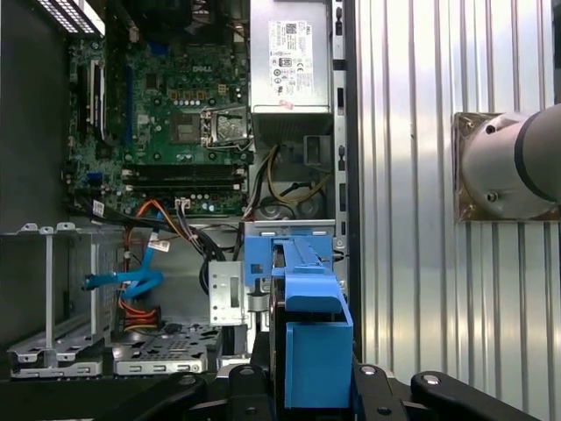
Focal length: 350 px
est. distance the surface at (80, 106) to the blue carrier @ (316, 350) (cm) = 49.4
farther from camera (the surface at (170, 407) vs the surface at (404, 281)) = surface at (404, 281)
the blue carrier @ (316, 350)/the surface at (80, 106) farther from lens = surface at (80, 106)
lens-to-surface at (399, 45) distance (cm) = 51.4
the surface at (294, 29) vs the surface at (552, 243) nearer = surface at (294, 29)
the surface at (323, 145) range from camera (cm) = 34.3
